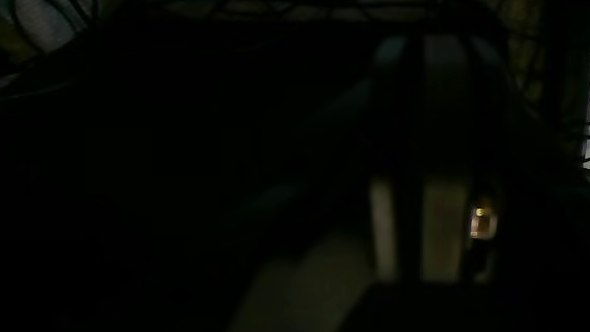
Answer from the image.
Input: Tell me how far into the scene the point at column 386, row 15 sits, measured from the camera. Give it in millimetres. A rough figure will do.
Output: 594
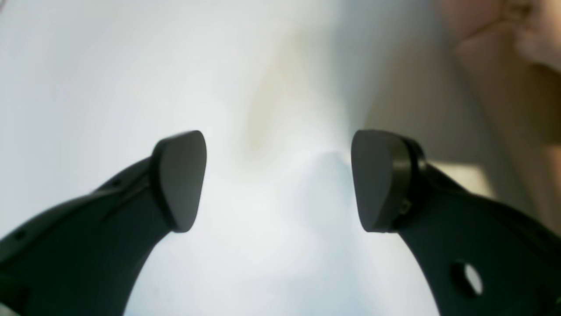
Input: Tell me how far into the scene the point at column 436, row 152 sits, measured from the camera. Give it in millimetres. A rough figure will do.
Output: 118
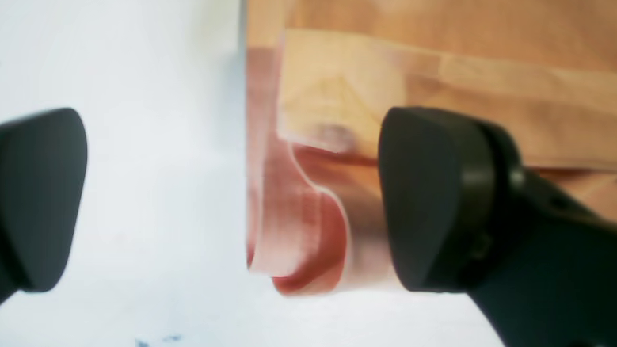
Input: Tell me how far into the scene the point at column 440, row 247 sits, measured from the camera. Give it in millimetres. A rough figure will do.
Output: 77
